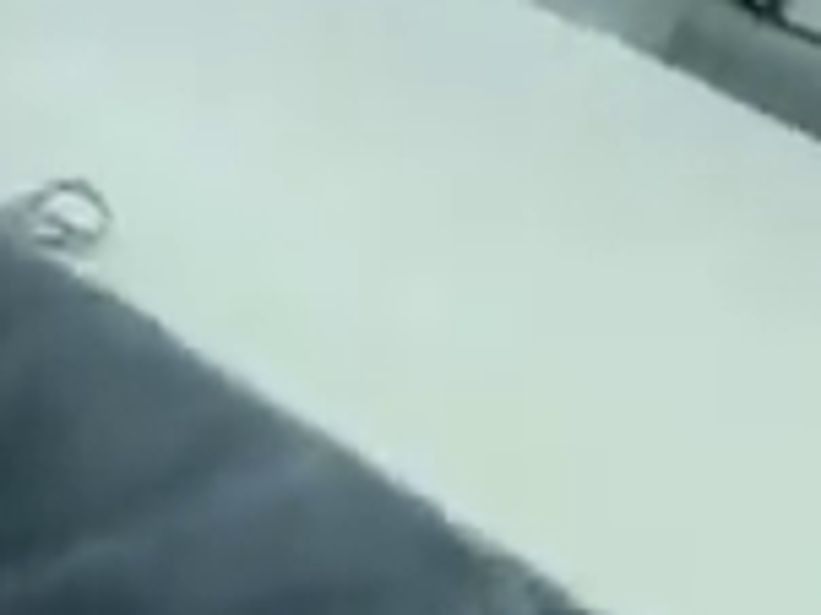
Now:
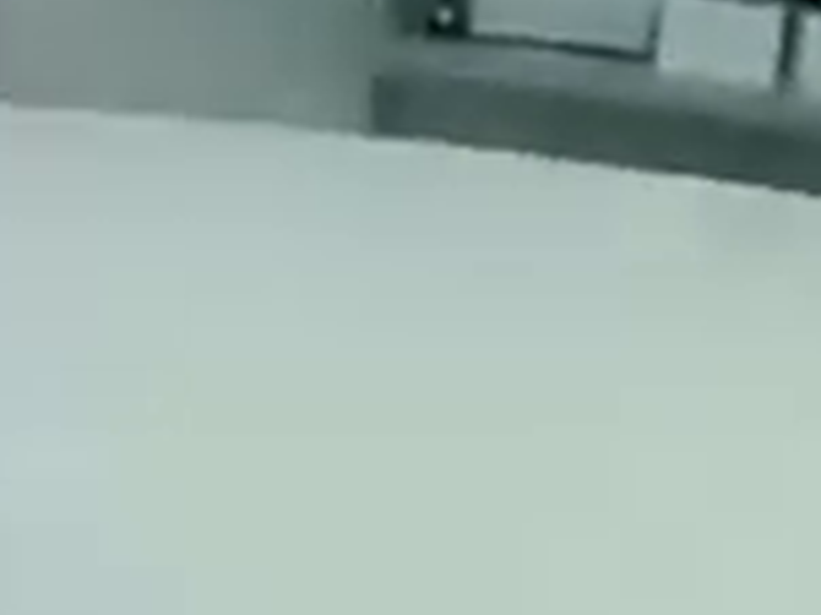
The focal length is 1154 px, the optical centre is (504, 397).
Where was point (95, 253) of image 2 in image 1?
[499, 107]
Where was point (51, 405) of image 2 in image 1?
[487, 238]
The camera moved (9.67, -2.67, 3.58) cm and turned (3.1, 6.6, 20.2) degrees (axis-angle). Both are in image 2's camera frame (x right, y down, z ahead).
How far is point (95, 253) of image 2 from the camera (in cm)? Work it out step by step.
In image 1: (499, 107)
Lens distortion: too large to triangulate
Estimated depth ≈ 58.5 cm
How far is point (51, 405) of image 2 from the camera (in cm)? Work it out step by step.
In image 1: (487, 238)
Lens distortion: too large to triangulate
Estimated depth ≈ 41.2 cm
